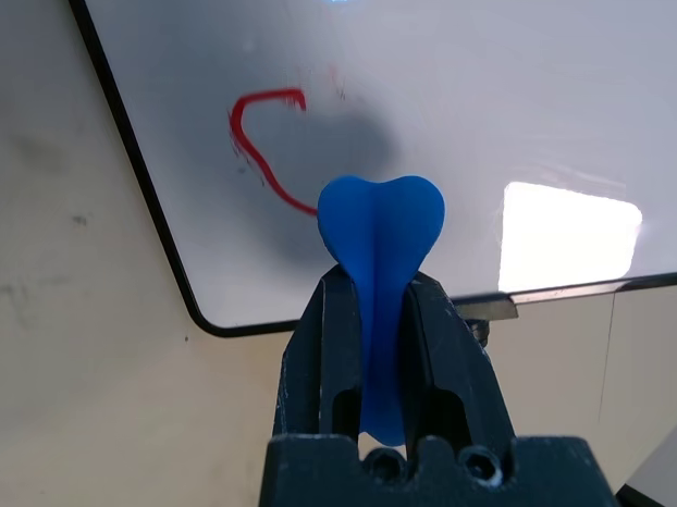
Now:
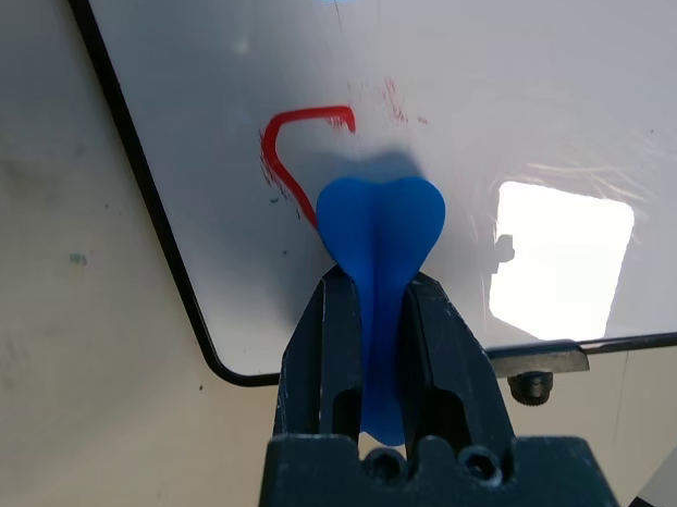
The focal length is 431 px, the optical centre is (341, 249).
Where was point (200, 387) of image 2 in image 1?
[186, 339]
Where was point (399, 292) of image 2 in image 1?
on the gripper
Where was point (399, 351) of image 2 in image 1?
on the gripper
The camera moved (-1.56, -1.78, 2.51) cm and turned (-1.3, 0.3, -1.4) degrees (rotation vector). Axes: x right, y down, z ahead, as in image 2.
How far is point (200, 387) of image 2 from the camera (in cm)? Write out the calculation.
Same point in image 1: (186, 339)
Lens distortion: small
With the camera's turn undone = (186, 339) rotated by (1.3, -0.3, 1.4) degrees = (182, 325)
Disparity in y = 325 - 387 = -62 px
Pixels from centre = 325 - 249 = 76 px
Depth = (focal length × move down - pixels from centre × move ahead) / disparity = (431 × (-1.78) - 76 × 2.51) / (-62) = (-767.18 - 190.76) / (-62) = -957.94 / (-62) = 15.5 cm
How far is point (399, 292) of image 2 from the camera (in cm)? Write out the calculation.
Same point in image 1: it moves with the camera, so can't triangulate
Depth by eye ≈ 10.7 cm
